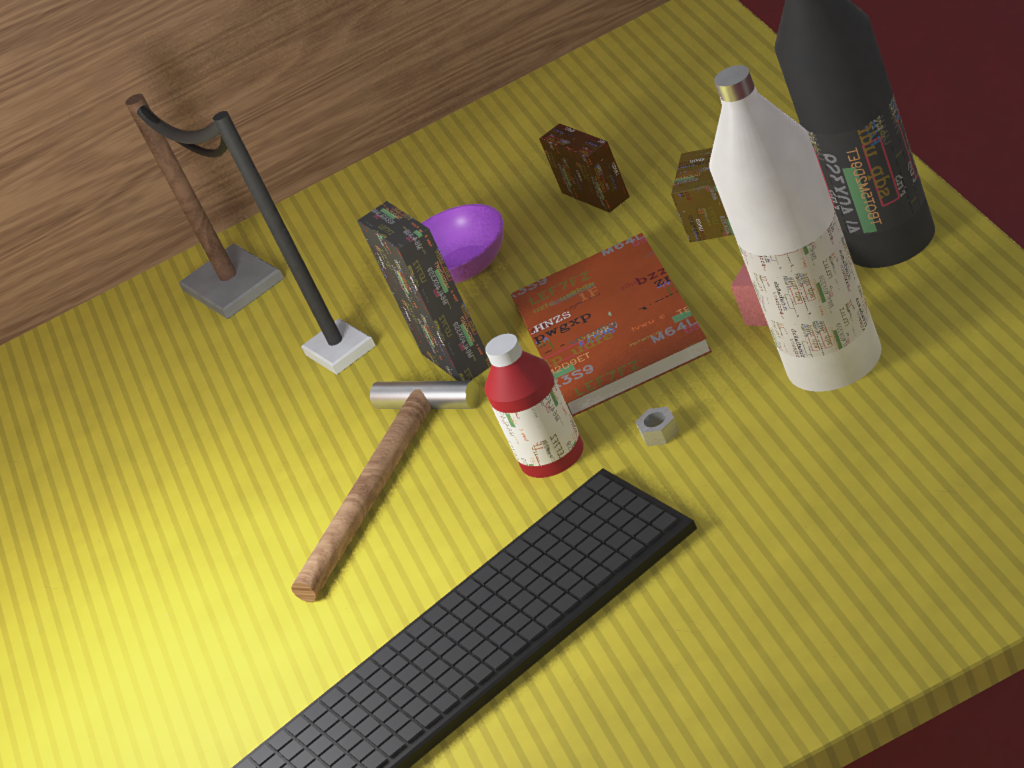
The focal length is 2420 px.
Between the bottle at pixel [790, 239] and the box at pixel [584, 167], the nearer to the camera turns out to be the bottle.
The estimated depth of point [186, 194] from the camera is two hundred fifty-eight centimetres.
Looking through the camera, point [575, 383] is about two hundred twenty-seven centimetres away.
Seen from the camera, the bowl at pixel [467, 238] lies at a depth of two hundred fifty-five centimetres.
From the viewpoint of this photo, the hammer at pixel [380, 467] is two hundred twenty-seven centimetres away.
Measured from the camera, point [357, 114] is two hundred seventy-five centimetres away.
The estimated distance from the bowl at pixel [467, 238] to the bottle at pixel [790, 239] is fifty-seven centimetres.
